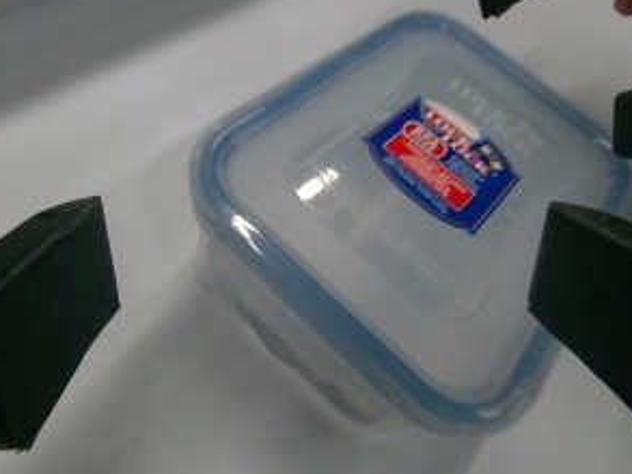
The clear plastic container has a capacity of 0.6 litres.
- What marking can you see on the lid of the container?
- A blue and red label with lettering
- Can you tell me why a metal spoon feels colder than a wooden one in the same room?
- Metal conducts heat away from your hand faster than wood does.
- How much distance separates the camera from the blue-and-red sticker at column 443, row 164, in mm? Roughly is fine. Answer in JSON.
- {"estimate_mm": 121}
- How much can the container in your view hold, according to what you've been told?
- 0.6 litres
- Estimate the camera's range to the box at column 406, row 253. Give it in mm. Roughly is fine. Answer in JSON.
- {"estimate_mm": 105}
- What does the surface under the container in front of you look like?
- Plain and whitish
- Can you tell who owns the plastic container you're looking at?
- No, I can't tell who owns it from what I see.
